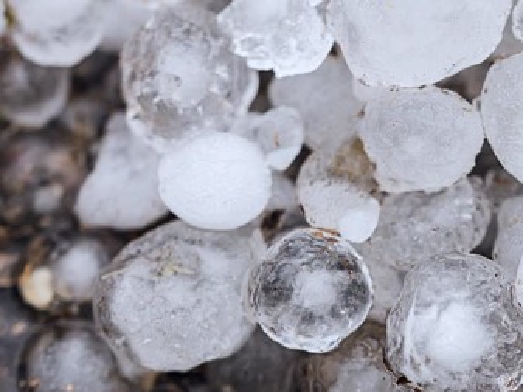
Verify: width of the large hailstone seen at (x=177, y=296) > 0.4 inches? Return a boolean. true
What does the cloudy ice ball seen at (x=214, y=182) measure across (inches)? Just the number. 0.7
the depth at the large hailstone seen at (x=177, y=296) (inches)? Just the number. 11.1
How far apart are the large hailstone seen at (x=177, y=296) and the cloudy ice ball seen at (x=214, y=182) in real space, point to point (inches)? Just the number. 0.8
